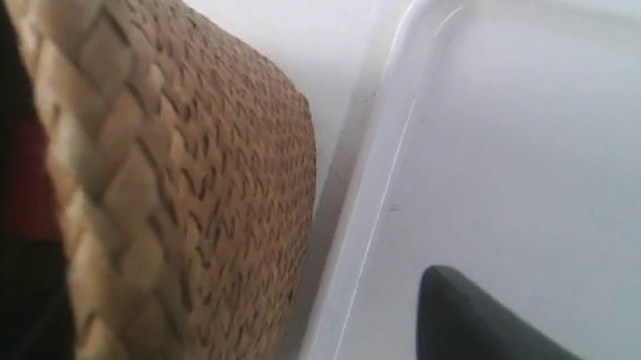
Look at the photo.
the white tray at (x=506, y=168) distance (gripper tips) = 8 in.
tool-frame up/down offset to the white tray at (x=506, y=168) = Down 1 in.
